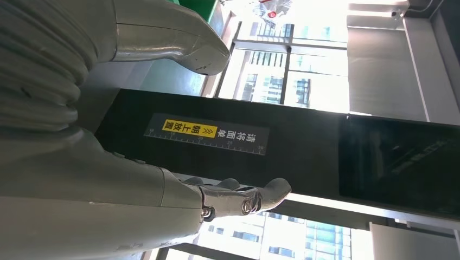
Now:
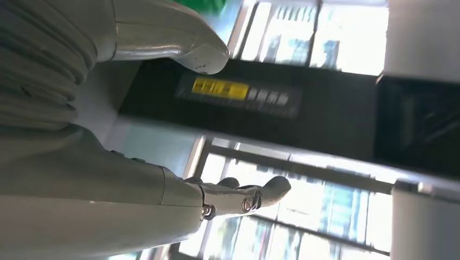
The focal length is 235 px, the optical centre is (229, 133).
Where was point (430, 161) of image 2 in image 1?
[394, 195]
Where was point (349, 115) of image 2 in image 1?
[316, 151]
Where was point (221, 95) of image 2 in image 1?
[191, 134]
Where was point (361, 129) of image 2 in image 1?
[328, 165]
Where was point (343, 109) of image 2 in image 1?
[309, 146]
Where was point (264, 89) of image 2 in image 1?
[234, 127]
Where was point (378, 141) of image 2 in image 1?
[344, 177]
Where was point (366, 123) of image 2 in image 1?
[332, 159]
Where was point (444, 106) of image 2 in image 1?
[400, 142]
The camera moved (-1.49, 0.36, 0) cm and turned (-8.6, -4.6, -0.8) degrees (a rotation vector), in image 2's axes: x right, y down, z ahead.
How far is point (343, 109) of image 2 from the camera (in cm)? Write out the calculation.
Match in image 1: (309, 146)
Lens distortion: small
Without the rotation = (309, 146) rotated by (8.6, 4.6, 0.8) degrees = (331, 112)
Disparity in x = 331 - 343 = -12 px
Pixels from centre = 331 - 229 = 102 px
Depth = (focal length · move right - pixels from centre · move ahead) / disparity = (235 · (-1.49) - 102 · 0) / (-12) = (-350.15 - 0) / (-12) = -350.15 / (-12) = 29.2 cm
